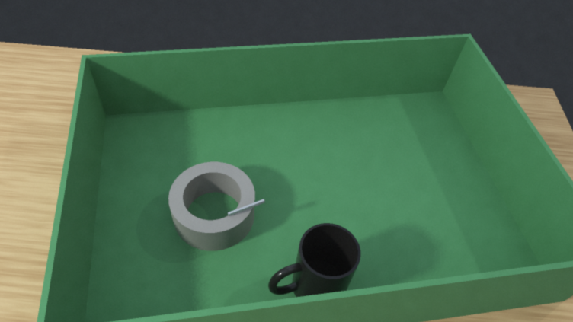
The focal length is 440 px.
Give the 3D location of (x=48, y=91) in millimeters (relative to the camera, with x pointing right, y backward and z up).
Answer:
(-406, -744, 118)

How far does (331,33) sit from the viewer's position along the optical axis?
222.0cm

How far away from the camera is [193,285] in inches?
21.57

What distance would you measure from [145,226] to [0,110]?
1.127 ft

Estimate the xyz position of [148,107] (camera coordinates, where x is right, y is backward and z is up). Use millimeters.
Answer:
(-225, -719, 87)

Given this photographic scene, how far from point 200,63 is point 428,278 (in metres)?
0.444

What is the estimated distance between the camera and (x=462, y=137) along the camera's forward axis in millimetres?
744

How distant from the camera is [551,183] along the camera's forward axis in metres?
0.573

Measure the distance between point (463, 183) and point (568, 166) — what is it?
0.190 m

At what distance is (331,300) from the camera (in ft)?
1.420

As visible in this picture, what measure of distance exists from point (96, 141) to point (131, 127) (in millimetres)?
76

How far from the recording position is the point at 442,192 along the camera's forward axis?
66.9 centimetres

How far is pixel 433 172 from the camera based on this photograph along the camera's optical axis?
69.2 cm

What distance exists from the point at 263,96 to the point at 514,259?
44.6 cm

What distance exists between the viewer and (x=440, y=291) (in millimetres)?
465

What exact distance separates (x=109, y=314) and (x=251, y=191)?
0.746ft

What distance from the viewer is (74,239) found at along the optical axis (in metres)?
0.500

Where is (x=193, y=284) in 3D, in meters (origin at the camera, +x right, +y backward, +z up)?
(-0.117, -0.549, -0.155)
